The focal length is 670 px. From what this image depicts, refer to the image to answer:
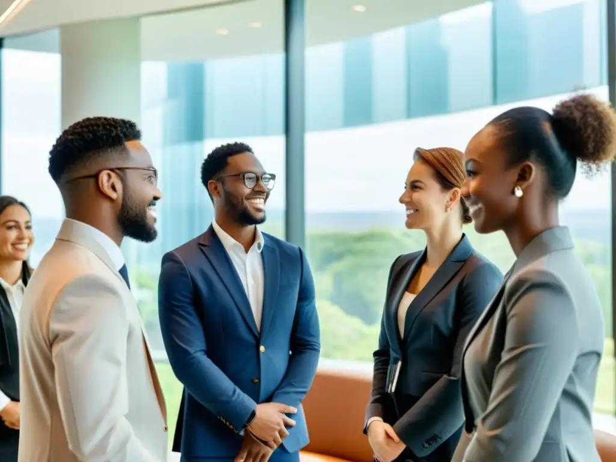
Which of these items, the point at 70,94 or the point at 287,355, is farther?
the point at 70,94

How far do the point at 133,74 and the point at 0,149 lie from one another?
2.05 m

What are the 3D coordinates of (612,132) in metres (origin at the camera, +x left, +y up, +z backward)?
(-0.73, 0.24, -1.62)

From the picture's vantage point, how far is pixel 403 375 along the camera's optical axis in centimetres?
250

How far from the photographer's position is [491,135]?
5.35 feet

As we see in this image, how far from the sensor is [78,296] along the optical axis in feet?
5.45

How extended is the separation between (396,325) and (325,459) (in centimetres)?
178

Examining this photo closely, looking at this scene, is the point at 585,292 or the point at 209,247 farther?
the point at 209,247

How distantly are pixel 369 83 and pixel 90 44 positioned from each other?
8.41 feet

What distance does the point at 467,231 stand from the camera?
14.9 ft

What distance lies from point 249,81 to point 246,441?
11.3 ft

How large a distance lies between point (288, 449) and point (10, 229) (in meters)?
1.95

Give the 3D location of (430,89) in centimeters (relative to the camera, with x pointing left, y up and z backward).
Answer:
(-84, 97, -462)

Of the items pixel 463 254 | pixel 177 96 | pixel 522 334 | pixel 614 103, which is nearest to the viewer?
pixel 522 334

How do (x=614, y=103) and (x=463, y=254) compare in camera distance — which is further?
(x=614, y=103)

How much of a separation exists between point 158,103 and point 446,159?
3646 millimetres

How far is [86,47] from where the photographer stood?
584 centimetres

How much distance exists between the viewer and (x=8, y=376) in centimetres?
328

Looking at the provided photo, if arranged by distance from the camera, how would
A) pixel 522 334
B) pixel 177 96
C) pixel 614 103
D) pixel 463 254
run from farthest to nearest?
pixel 177 96, pixel 614 103, pixel 463 254, pixel 522 334

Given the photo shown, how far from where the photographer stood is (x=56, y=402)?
1.70 meters

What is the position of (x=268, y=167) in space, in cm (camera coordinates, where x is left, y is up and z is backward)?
(31, 49, -521)

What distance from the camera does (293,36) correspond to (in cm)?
517

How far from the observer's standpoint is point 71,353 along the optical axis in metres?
1.61
